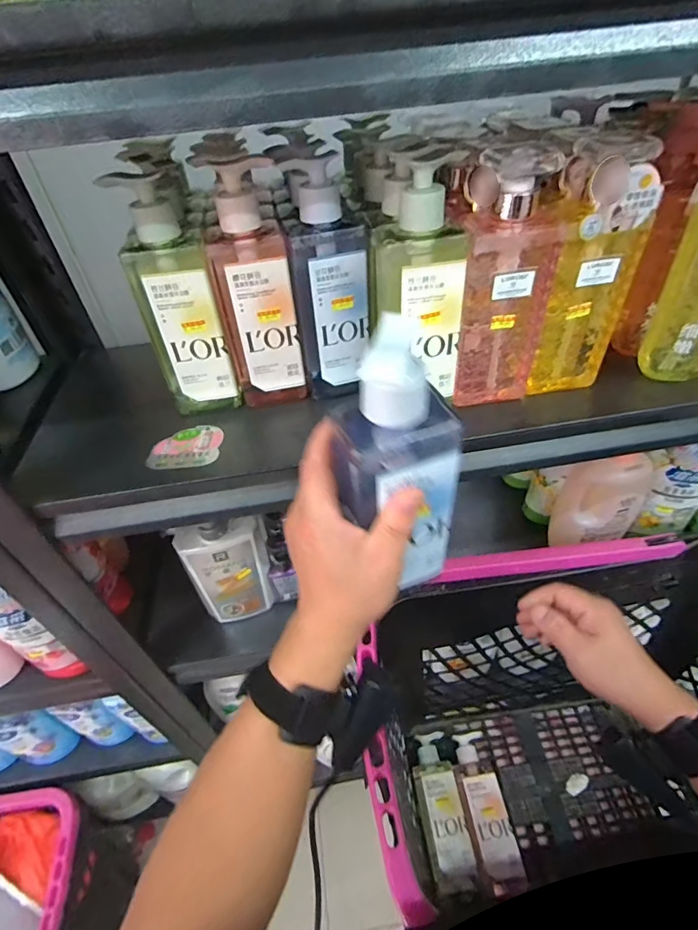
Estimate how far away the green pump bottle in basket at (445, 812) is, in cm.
80.0
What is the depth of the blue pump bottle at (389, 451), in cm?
29.4
